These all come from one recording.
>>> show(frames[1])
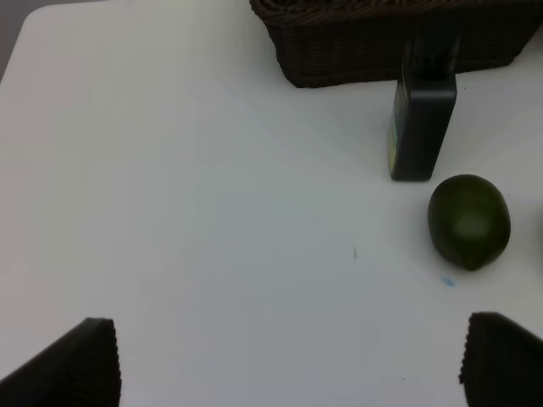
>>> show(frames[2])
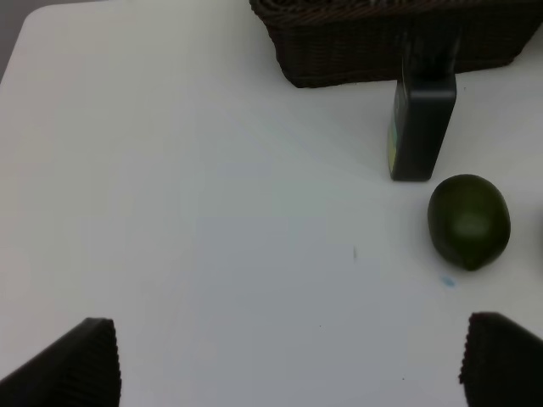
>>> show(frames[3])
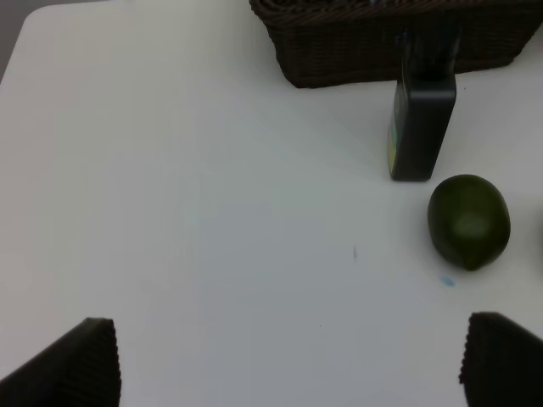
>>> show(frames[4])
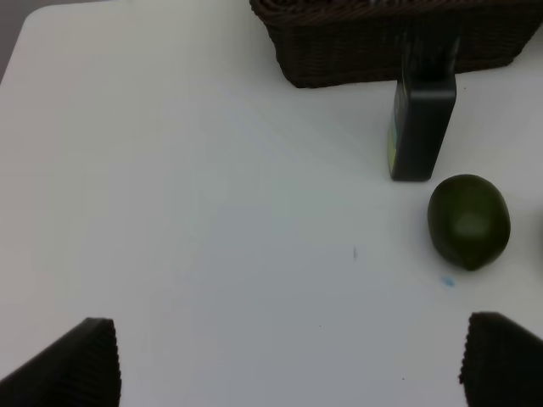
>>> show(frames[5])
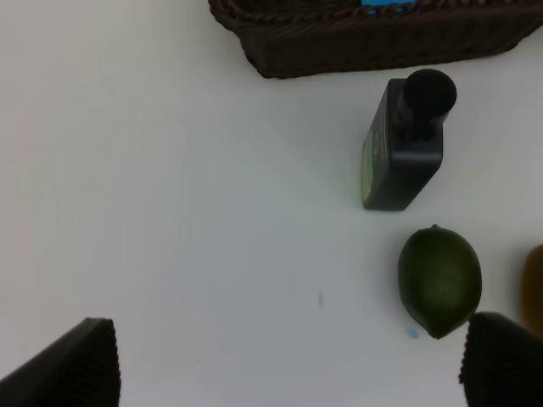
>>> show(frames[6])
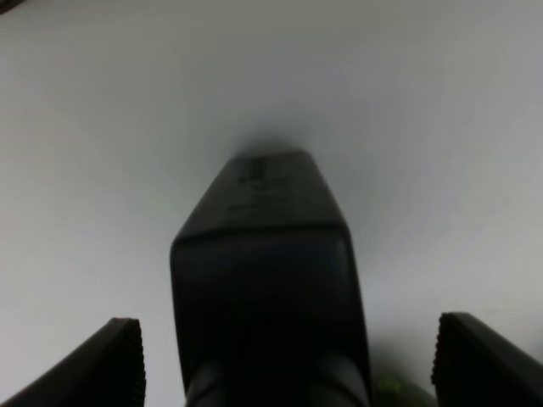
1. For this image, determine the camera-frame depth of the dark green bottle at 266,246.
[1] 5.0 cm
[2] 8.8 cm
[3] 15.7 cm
2
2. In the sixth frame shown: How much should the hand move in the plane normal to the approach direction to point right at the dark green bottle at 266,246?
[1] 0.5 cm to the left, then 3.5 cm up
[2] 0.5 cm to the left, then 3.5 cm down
1
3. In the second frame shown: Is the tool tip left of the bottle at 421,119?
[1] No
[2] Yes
2
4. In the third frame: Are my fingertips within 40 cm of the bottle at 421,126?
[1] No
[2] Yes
2
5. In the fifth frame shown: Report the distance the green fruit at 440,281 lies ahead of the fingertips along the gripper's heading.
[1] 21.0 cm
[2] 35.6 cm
1
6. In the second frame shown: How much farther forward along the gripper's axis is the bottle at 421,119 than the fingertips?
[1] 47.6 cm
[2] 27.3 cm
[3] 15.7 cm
2
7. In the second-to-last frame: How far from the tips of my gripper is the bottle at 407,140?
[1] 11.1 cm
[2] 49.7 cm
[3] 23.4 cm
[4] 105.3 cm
3
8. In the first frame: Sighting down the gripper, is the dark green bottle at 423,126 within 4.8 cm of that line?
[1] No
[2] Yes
1
